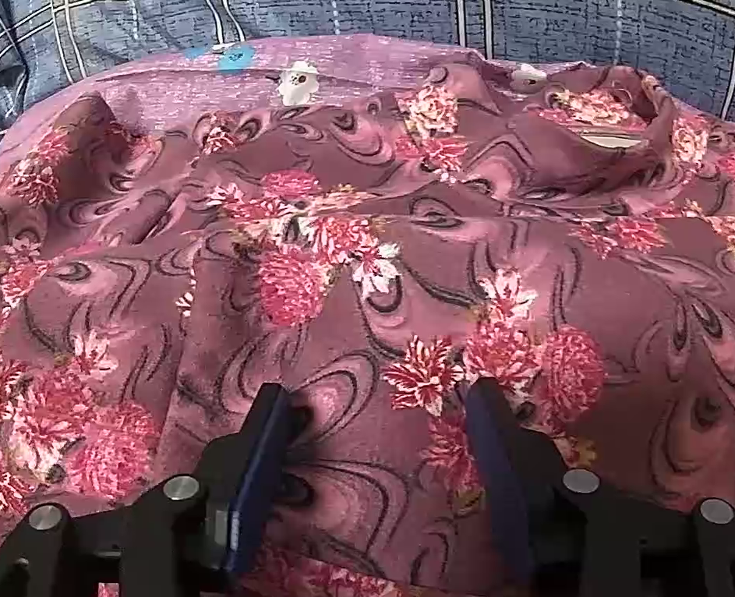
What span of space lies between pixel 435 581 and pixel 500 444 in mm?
29

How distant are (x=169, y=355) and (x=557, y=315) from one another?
0.099 metres

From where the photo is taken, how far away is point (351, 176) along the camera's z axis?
0.165m

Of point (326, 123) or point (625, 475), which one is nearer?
point (625, 475)

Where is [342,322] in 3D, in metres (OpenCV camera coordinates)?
(-0.006, 0.006, 0.122)

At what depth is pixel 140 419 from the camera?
0.340ft

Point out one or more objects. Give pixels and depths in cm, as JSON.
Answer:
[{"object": "floral garment", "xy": [403, 282], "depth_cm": 12.6}]

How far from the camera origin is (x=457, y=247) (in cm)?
13.2

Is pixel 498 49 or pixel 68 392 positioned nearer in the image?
pixel 68 392

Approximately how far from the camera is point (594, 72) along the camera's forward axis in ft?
0.582

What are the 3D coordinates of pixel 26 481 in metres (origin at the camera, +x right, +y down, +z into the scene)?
(-0.086, 0.048, 0.093)

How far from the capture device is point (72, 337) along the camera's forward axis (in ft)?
0.390

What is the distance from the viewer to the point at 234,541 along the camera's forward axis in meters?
0.065

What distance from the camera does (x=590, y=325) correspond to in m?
0.110

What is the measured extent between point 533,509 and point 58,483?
0.105 metres

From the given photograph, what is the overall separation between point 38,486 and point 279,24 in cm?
23.6

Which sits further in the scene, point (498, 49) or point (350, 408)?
point (498, 49)

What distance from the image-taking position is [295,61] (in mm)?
208
